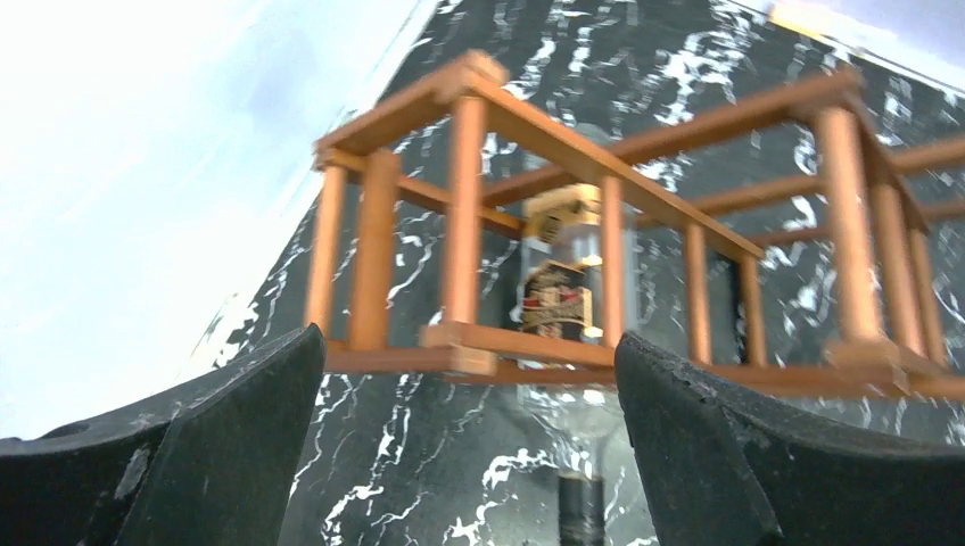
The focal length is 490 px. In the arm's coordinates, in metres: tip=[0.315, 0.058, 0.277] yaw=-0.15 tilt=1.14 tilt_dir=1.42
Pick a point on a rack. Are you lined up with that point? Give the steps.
Rack: at (875, 364)
Where the gripper would land, going straight down: (466, 347)
Gap right in the picture ≈ 0.149 m
Gap up in the picture ≈ -0.006 m
Picture right, in the arm's axes = (cos(yaw), sin(yaw)) = (cos(-0.15), sin(-0.15)) = (0.989, -0.149)
Picture up, in the arm's axes = (-sin(yaw), cos(yaw)) = (0.149, 0.989)
Move = gap right * picture right + gap up * picture up = 0.149 * (0.989, -0.149) + (-0.006) * (0.149, 0.989) = (0.146, -0.028) m
New position = tip + move = (0.315, 0.058) + (0.146, -0.028) = (0.461, 0.030) m
Distance to move = sqrt(0.146^2 + (-0.028)^2) = 0.149 m
Lined up (within 0.02 m)? 0.149 >= 0.02, so no
